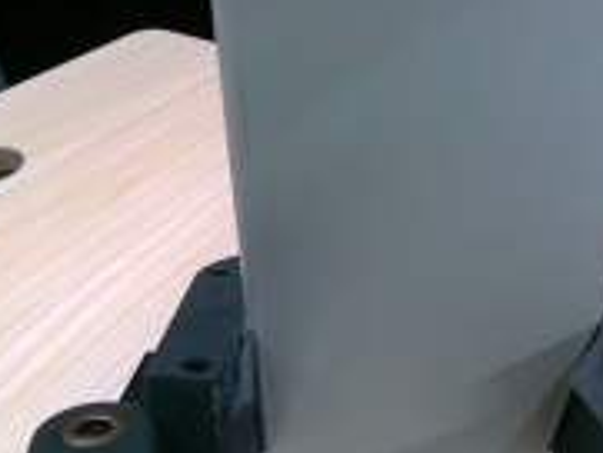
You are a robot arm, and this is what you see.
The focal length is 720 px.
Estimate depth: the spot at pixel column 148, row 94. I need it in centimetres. 58.4
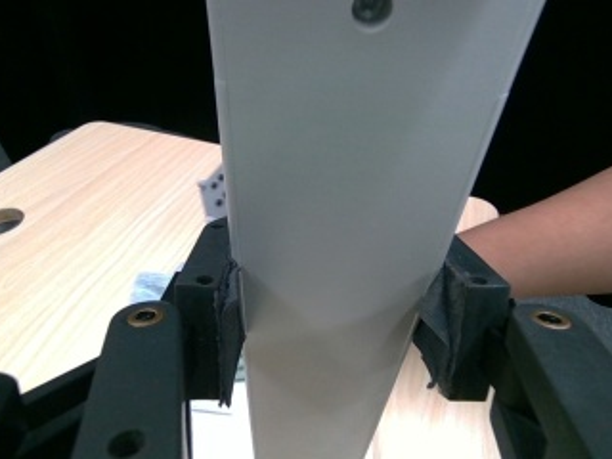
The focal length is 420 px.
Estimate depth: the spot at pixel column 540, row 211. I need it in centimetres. 28.4
